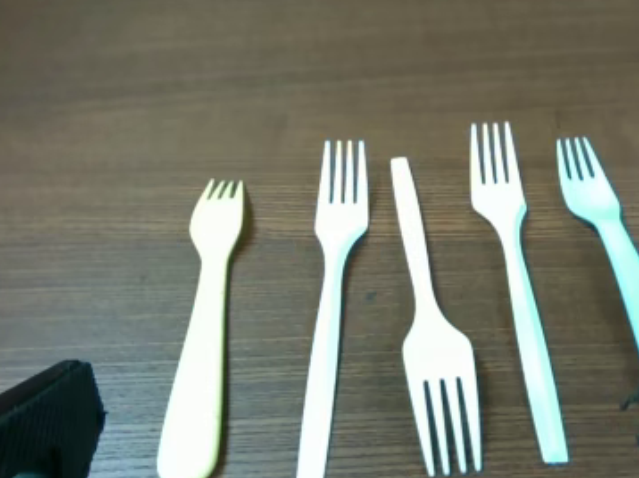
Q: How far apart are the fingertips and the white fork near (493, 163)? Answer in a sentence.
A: From the fingertips, the distance to the white fork near (493, 163) comes to 9.4 inches.
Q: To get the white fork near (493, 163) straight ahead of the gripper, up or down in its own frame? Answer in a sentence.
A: In the tool frame, pointing straight at the white fork near (493, 163) requires the gripper to move down.
